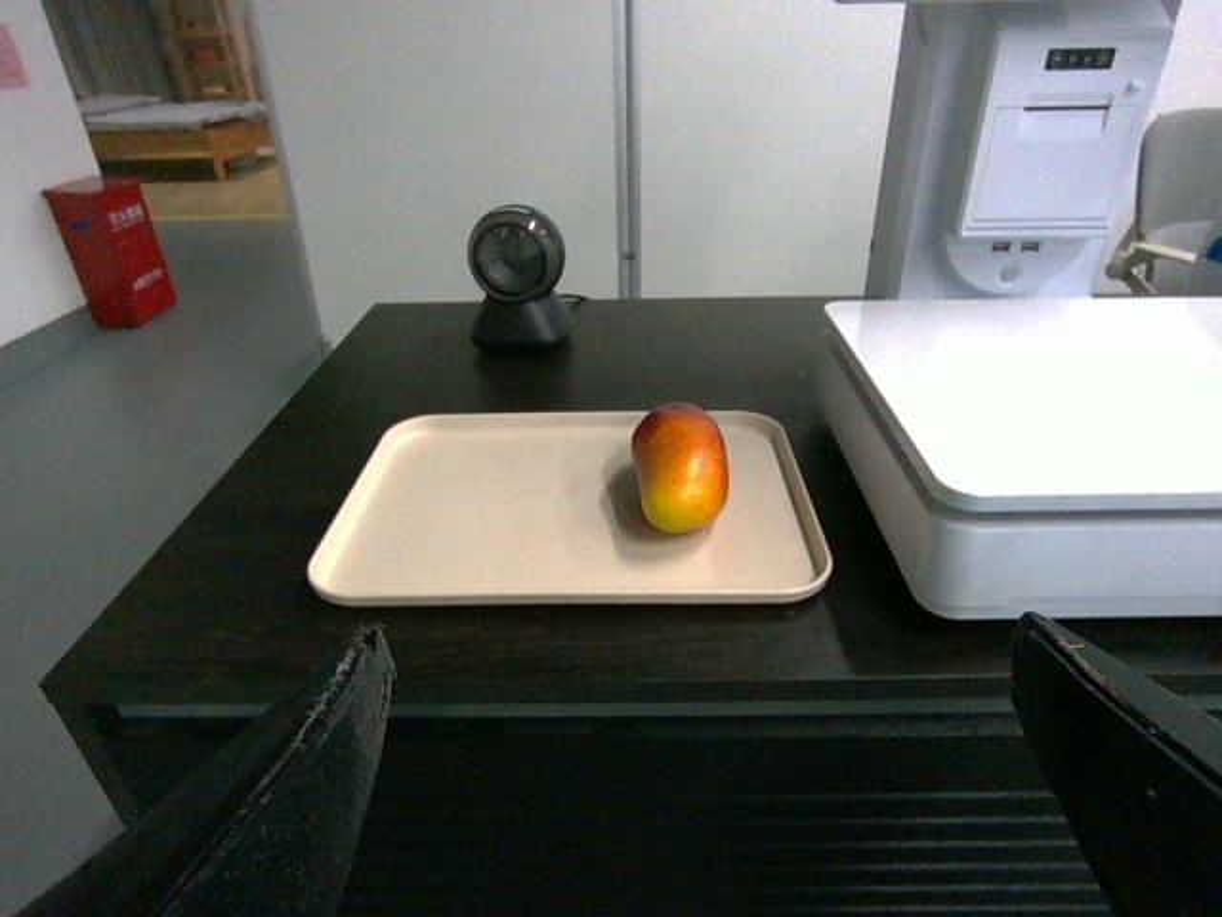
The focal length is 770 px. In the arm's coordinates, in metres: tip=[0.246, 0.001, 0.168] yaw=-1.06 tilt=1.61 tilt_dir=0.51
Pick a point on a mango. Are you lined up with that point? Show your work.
Mango: at (680, 467)
Spot straight below the gripper: below the picture
Offset right in the picture ≈ 0.023 m
Offset up in the picture ≈ 0.330 m
Picture right, in the arm's axes = (cos(yaw), sin(yaw)) = (cos(-1.06), sin(-1.06)) = (0.489, -0.872)
Picture up, in the arm's axes = (-sin(yaw), cos(yaw)) = (0.872, 0.489)
Move = offset right × picture right + offset up × picture up = 0.023 × (0.489, -0.872) + 0.330 × (0.872, 0.489) = (0.299, 0.141) m
New position = tip + move = (0.246, 0.001) + (0.299, 0.141) = (0.545, 0.142) m
Length of the move = √(0.299² + 0.141²) = 0.331 m
Lined up (within 0.02 m)? 0.331 ≥ 0.02, so no
